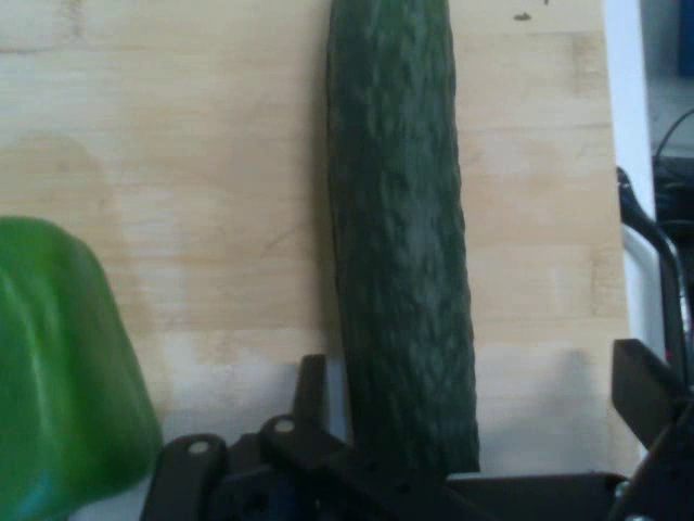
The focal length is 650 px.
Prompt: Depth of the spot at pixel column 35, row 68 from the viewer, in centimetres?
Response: Estimated at 22 cm.

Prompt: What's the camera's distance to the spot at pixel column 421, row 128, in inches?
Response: I'd say 7 in.

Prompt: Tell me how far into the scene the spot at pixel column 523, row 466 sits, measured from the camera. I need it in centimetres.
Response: Depth: 20 cm.

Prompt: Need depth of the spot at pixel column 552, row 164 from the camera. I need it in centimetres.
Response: Close to 22 cm.

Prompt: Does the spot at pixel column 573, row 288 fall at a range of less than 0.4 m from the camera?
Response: yes

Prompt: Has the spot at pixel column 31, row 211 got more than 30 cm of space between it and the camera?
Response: no

